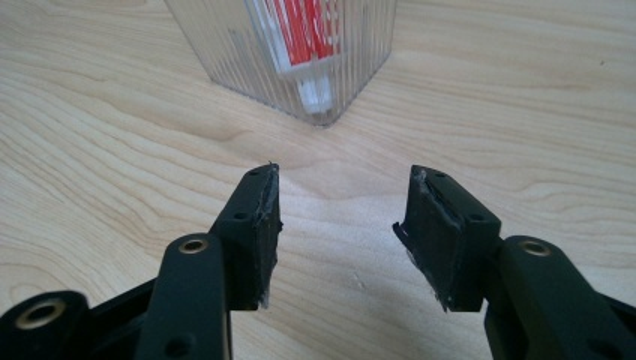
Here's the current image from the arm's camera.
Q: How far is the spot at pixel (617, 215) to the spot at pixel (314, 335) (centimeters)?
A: 13.8 cm.
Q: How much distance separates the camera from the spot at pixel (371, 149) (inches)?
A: 6.8 in.
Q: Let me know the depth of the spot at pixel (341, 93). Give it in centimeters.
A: 17.8 cm.
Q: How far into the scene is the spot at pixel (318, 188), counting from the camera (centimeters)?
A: 16.5 cm.
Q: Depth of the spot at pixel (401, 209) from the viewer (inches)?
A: 6.0 in.
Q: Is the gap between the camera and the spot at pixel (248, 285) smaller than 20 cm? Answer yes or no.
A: Yes.
